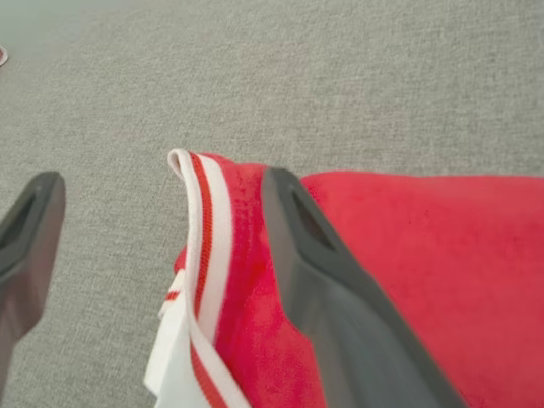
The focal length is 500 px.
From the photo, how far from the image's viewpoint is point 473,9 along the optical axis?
236 millimetres

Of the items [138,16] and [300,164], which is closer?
[300,164]

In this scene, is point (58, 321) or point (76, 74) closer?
point (58, 321)

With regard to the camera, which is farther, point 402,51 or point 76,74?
point 76,74

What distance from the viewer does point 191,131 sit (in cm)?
25.4

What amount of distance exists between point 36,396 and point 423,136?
0.186 m

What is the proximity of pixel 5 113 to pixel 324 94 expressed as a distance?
0.855 feet

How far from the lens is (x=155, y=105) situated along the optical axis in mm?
280

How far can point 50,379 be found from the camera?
202mm

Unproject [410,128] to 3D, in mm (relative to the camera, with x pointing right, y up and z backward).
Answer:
(51, 30, -208)

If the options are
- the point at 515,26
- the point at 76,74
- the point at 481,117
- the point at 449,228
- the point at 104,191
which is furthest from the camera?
the point at 76,74

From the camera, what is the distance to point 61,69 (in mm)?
365

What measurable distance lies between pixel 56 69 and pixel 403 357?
1.220 ft

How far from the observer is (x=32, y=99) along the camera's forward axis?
348mm

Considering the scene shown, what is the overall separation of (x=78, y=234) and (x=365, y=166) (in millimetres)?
139

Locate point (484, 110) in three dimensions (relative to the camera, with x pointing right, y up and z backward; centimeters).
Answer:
(7.5, 3.5, -20.2)

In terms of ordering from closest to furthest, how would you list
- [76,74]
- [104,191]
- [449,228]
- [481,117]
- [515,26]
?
[449,228] → [481,117] → [515,26] → [104,191] → [76,74]

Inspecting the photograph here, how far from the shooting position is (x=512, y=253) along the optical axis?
0.136 m

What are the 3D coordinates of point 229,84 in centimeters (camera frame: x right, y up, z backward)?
(-2.2, 6.3, -26.5)

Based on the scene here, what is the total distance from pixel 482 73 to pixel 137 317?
16.5cm

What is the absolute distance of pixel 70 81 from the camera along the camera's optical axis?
34.3 centimetres

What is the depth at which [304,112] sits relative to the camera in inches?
9.19

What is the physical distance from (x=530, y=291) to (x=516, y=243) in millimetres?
12
